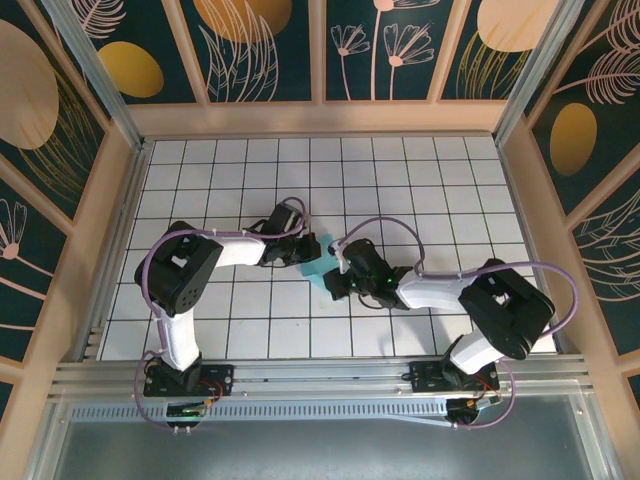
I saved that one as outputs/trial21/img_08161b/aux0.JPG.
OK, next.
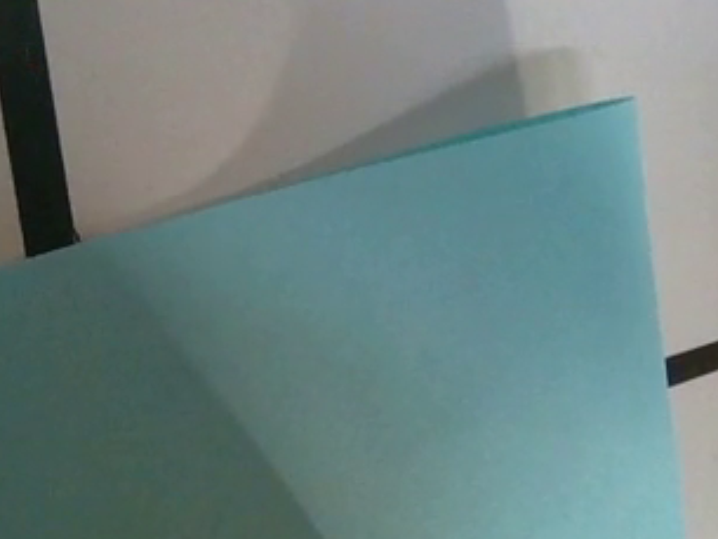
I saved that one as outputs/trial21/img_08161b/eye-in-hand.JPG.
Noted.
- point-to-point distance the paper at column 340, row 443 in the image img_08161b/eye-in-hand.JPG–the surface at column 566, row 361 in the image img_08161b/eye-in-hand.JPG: 3.0 cm.
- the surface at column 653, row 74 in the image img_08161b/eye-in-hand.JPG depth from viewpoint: 11.2 cm.
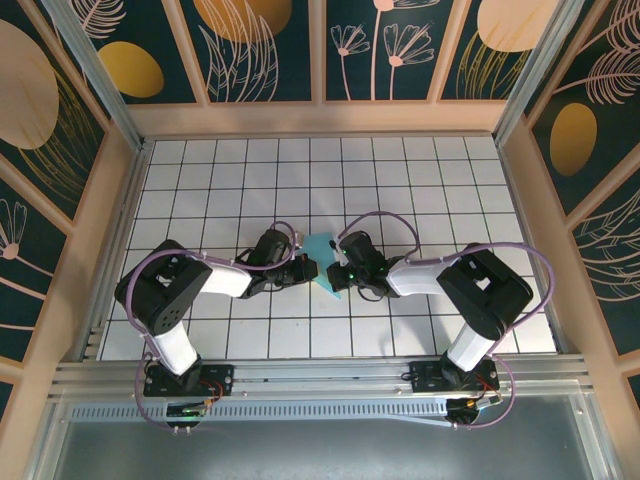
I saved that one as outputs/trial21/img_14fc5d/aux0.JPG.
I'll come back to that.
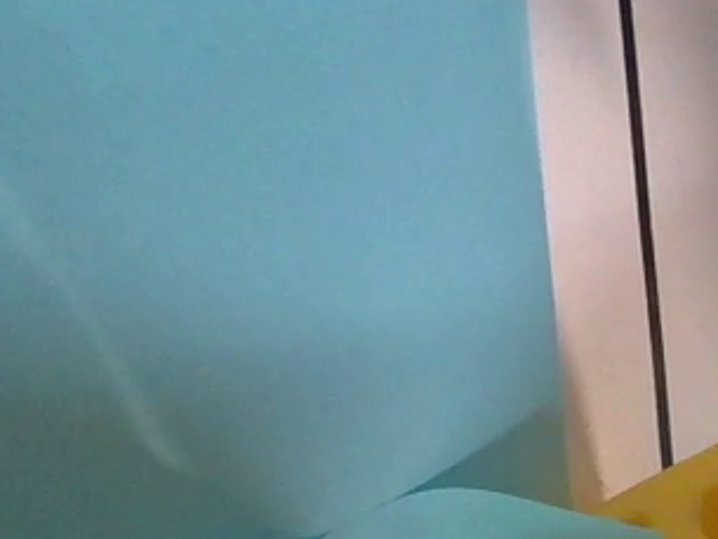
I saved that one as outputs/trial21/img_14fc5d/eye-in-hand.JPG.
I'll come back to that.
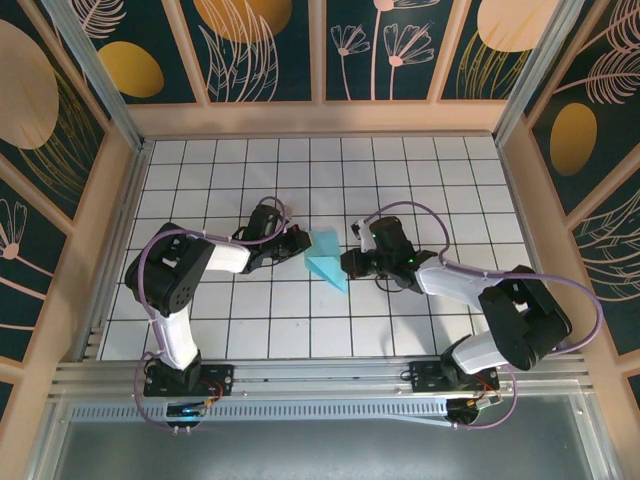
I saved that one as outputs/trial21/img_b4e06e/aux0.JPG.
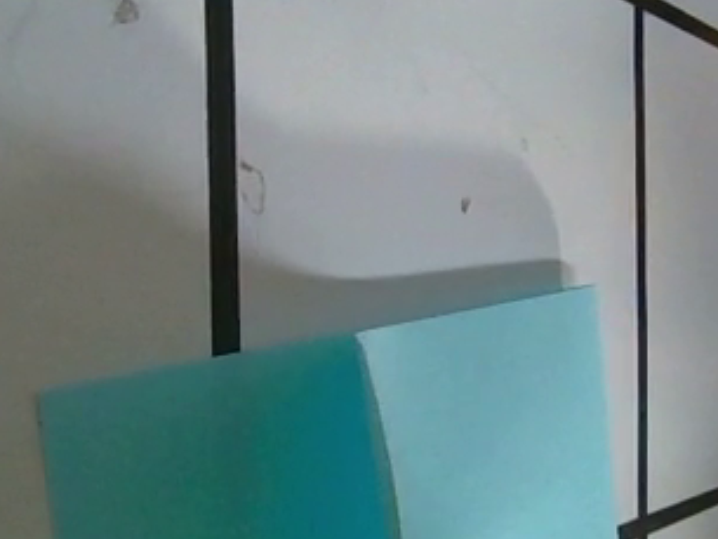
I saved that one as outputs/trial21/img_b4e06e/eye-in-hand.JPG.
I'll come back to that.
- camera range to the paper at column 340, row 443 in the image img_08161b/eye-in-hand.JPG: 8.4 cm.
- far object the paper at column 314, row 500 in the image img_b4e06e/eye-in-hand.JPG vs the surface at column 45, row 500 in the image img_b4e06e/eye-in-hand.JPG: The paper at column 314, row 500 in the image img_b4e06e/eye-in-hand.JPG.
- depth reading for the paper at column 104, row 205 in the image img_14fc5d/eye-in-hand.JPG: 8.3 cm.
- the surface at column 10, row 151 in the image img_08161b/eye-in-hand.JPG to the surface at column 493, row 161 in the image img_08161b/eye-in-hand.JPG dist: 4.6 cm.
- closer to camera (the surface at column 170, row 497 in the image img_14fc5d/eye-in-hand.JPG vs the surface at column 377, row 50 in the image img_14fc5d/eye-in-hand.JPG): The surface at column 170, row 497 in the image img_14fc5d/eye-in-hand.JPG.
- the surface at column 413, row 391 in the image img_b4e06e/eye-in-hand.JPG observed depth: 11.7 cm.
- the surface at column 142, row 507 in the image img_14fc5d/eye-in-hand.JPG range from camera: 8.4 cm.
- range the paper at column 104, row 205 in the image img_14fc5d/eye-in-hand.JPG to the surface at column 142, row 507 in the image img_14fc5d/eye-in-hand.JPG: 2.7 cm.
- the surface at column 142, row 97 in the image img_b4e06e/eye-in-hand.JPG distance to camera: 9.6 cm.
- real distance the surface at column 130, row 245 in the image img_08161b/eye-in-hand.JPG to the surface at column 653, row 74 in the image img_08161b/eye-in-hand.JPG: 6.9 cm.
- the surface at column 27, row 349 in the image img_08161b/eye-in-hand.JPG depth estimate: 6.9 cm.
